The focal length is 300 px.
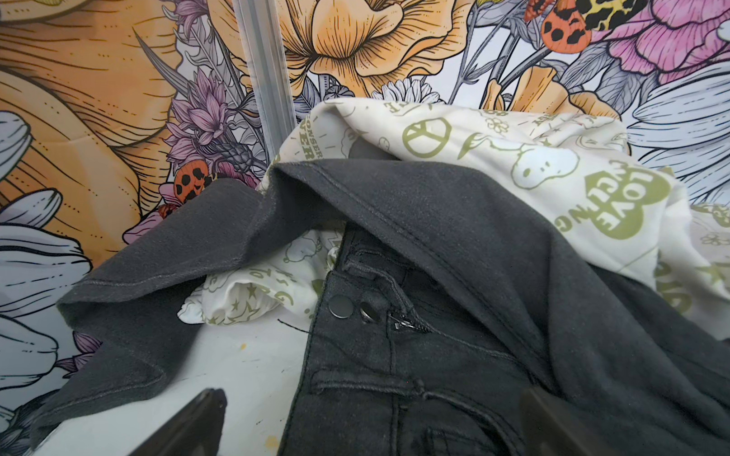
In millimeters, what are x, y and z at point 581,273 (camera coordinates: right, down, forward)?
(103, 20, 141)

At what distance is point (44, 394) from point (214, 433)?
0.269 metres

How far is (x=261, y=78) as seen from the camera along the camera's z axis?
0.437 meters

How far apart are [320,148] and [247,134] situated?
0.632 feet

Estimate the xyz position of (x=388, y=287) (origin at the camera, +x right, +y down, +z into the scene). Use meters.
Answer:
(0.015, 0.035, 0.191)

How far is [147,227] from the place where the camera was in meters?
0.310

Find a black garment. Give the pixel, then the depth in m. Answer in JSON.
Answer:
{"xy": [489, 254], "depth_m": 0.157}

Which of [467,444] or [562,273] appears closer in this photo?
[467,444]

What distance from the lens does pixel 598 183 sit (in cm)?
14.5

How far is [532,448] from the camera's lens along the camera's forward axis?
3.50 inches

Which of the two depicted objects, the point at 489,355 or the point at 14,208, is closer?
the point at 489,355

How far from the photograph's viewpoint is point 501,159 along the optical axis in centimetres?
16.5

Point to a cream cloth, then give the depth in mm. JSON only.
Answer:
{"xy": [489, 146], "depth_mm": 169}

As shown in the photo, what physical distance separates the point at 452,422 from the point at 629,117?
1.340 feet

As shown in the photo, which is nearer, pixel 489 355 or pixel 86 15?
pixel 489 355

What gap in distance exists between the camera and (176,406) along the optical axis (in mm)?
210

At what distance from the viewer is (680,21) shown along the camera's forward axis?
298 millimetres

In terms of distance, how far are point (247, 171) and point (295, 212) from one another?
11.29 inches

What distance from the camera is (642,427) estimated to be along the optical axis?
0.129 m
